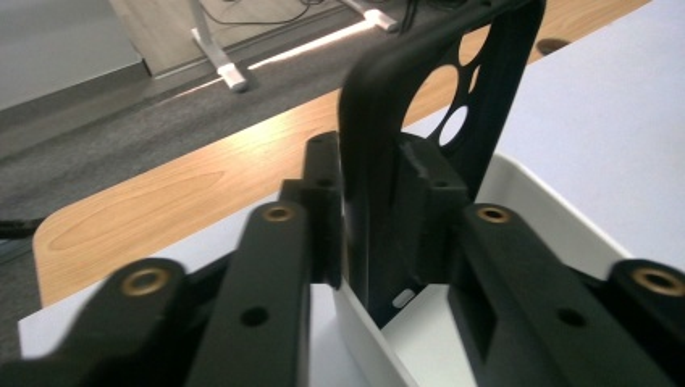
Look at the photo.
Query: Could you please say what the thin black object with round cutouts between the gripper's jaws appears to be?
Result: It appears to be a black phone case with camera cutouts.
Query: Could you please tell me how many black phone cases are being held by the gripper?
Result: One phone case
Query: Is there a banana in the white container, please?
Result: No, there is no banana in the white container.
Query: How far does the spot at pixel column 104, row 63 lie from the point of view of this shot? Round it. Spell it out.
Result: one hundred twenty-nine centimetres
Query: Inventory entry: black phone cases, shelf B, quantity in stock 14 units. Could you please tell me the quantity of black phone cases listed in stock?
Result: The listed quantity in stock is 14 units.
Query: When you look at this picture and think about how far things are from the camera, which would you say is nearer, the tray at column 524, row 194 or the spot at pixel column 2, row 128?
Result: the tray at column 524, row 194
